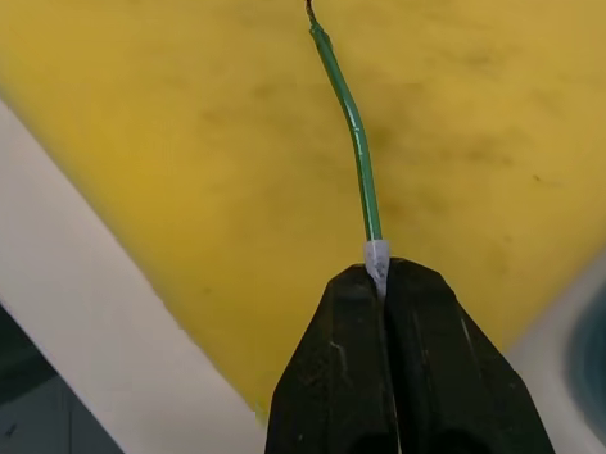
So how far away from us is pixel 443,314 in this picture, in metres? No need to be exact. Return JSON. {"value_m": 0.07}
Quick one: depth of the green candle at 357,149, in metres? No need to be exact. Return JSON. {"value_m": 0.11}
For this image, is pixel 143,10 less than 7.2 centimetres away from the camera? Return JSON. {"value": false}
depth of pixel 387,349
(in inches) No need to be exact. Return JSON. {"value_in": 3}
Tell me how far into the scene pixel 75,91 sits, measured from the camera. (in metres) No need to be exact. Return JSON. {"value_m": 0.12}
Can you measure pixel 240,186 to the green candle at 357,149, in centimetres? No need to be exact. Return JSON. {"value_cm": 3}
